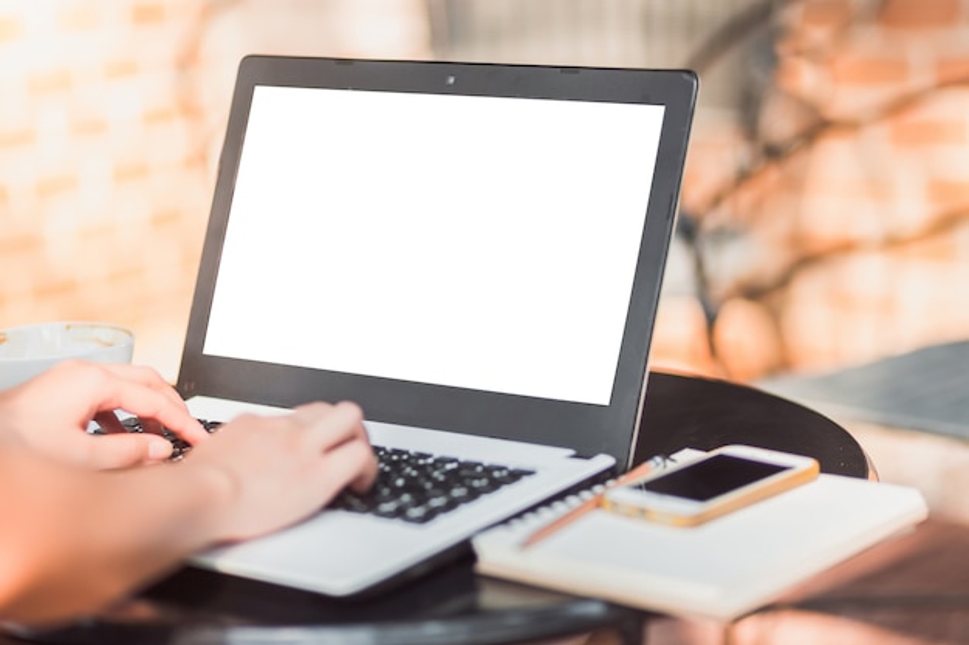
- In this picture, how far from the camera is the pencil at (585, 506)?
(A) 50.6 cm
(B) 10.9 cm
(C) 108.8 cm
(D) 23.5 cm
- C
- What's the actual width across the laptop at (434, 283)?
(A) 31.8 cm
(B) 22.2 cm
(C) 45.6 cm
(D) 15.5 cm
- A
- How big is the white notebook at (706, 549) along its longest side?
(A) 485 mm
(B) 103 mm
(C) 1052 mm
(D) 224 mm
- D
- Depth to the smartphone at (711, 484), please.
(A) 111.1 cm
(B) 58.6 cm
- A
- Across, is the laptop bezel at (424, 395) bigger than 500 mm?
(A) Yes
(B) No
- B
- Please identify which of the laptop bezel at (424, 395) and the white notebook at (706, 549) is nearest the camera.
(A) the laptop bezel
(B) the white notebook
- B
